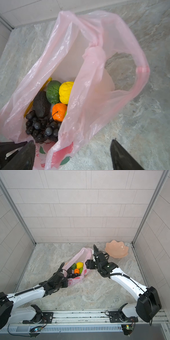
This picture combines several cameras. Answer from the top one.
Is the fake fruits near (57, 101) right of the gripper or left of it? left
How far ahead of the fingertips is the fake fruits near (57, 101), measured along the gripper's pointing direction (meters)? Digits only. 0.197
